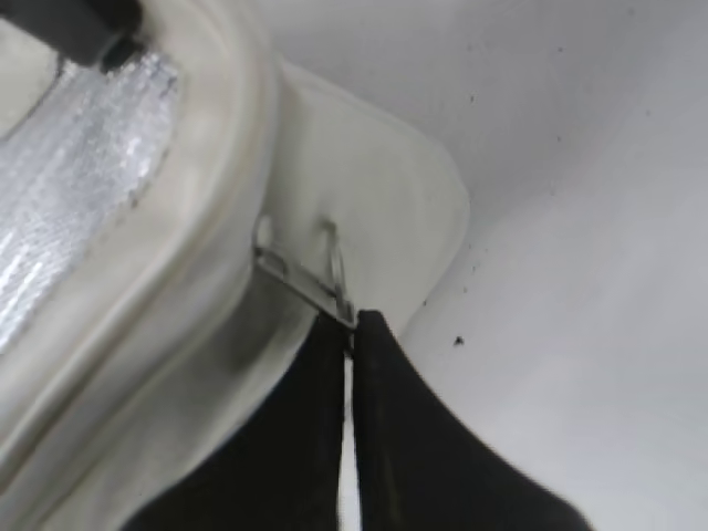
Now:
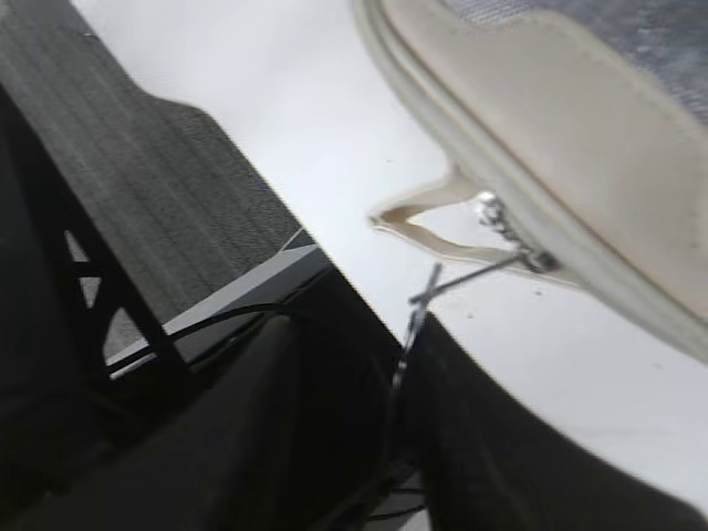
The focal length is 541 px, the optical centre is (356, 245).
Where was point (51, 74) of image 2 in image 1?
out of view
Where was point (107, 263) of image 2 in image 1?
out of view
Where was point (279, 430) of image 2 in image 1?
on the gripper
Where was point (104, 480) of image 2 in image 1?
on the gripper
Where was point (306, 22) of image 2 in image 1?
out of view
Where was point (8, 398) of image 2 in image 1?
out of view
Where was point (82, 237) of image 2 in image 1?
out of view
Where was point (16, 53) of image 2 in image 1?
out of view
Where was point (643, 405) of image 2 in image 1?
out of view
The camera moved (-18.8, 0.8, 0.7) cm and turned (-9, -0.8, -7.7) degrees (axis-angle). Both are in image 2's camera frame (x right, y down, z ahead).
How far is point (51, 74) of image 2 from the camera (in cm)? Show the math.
Same point in image 1: out of view, so can't triangulate
Depth by eye ≈ 154.2 cm
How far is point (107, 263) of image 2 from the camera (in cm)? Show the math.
Same point in image 1: out of view, so can't triangulate
Depth by eye ≈ 50.1 cm
